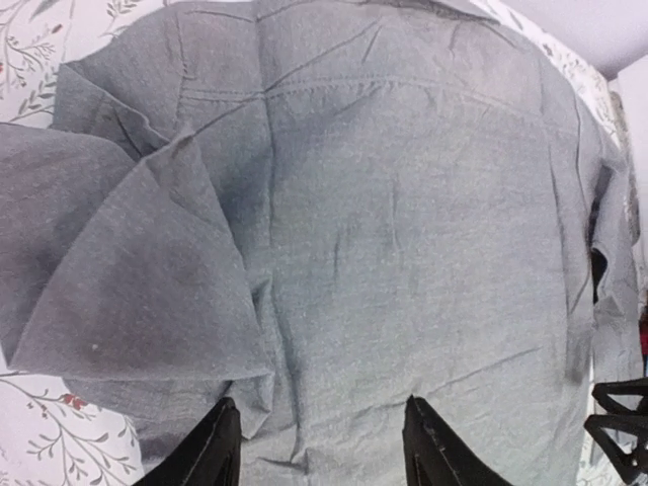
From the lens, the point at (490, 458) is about 22.7 cm away.
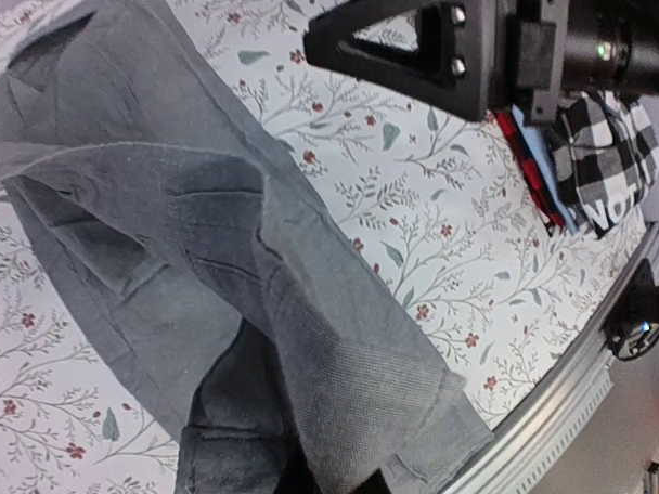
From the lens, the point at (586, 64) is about 12.4 cm away.
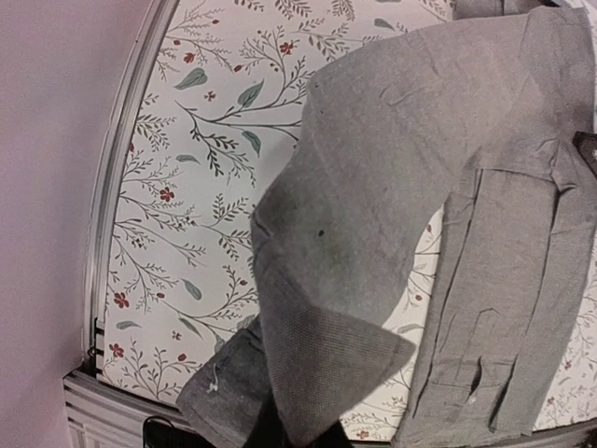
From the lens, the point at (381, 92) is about 20.1 cm away.
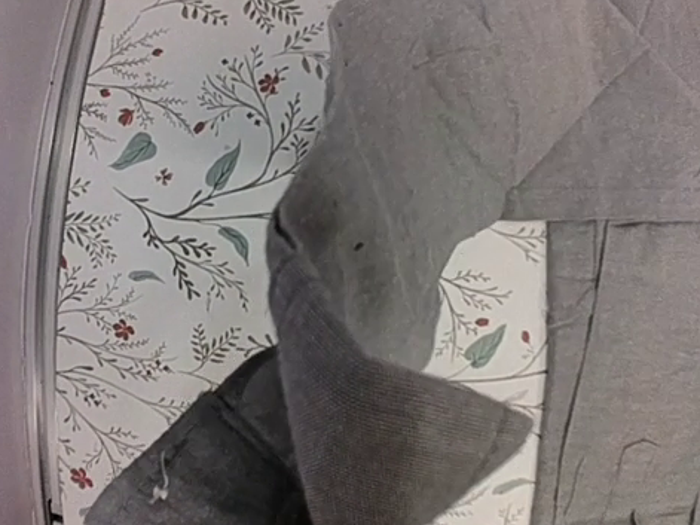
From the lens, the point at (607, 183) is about 29.1 cm away.
